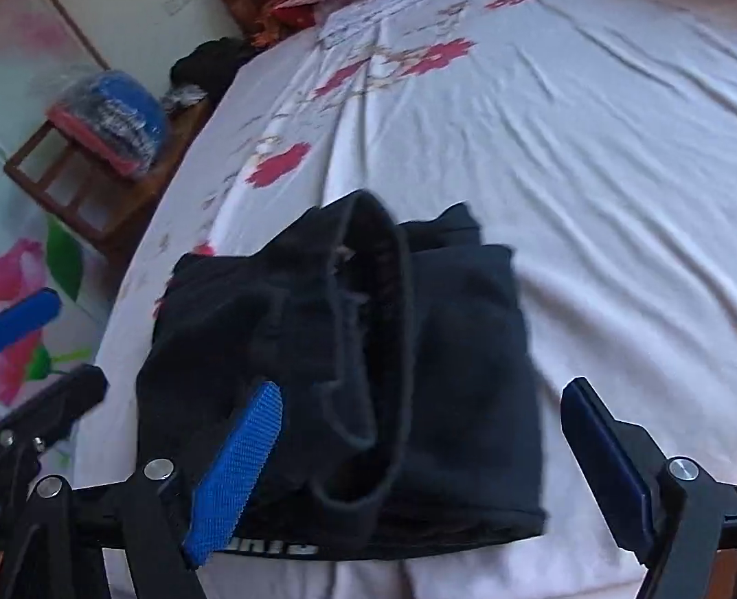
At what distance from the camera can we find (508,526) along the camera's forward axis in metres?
0.164

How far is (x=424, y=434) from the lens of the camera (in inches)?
8.03

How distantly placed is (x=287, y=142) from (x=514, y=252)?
0.447 meters

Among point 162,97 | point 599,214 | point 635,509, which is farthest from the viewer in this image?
point 162,97

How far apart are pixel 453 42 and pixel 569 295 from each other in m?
0.498

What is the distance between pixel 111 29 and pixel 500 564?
2.471 m

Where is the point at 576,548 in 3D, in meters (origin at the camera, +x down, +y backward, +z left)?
(0.123, -0.161, -0.095)

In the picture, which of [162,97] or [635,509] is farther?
[162,97]

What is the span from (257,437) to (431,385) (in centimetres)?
13.2

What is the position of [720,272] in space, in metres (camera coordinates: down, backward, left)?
(-0.013, -0.183, -0.202)

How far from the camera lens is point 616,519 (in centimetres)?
6.7

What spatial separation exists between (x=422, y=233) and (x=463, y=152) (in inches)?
5.82

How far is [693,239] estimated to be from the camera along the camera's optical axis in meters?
0.203

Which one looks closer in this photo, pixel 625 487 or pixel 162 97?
pixel 625 487

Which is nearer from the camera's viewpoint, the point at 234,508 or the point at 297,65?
the point at 234,508

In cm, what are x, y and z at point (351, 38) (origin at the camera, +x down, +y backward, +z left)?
(-58.8, -83.4, 5.5)

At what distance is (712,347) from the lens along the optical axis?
0.168 metres

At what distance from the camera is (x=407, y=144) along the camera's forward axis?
0.425 metres

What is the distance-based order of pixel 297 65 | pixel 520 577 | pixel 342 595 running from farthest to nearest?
pixel 297 65, pixel 342 595, pixel 520 577

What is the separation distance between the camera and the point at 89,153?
1.216 meters

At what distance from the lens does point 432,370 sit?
0.719 feet

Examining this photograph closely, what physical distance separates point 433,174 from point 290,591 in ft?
1.180

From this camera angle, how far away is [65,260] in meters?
1.348
